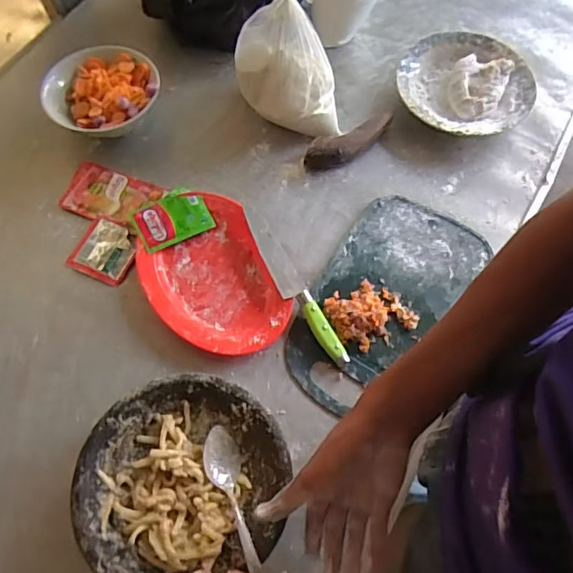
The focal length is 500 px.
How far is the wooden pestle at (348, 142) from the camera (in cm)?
71.4
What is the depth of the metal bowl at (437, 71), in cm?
75.2
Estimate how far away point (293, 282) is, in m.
0.601
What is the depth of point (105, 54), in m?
0.664
